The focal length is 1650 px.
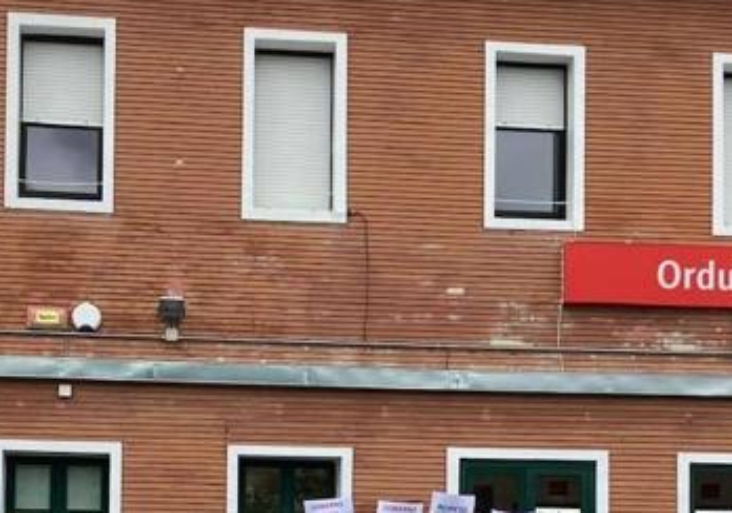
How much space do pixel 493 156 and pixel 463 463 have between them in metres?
3.15

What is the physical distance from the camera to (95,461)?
52.8 ft

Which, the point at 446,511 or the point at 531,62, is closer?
the point at 446,511

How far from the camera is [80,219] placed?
16.1 metres

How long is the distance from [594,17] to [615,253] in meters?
2.47

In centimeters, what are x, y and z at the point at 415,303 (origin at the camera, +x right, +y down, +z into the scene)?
(50, 48, 1664)

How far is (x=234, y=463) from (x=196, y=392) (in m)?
0.80

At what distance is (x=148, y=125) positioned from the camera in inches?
644

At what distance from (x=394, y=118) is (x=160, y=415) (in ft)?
12.5

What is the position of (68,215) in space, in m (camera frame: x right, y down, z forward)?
(-2.92, -0.40, 16.12)

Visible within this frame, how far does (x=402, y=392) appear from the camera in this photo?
1649cm

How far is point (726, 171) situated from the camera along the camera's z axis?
17600 millimetres

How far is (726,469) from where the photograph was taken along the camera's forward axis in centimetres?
1718

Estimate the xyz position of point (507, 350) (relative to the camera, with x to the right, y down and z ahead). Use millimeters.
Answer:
(1435, 948, 16750)

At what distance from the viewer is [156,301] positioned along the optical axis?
16.2 metres

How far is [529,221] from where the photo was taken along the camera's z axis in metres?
17.0

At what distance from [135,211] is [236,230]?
1021 mm

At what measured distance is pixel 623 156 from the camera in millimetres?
17200

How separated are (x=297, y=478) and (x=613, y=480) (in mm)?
3210
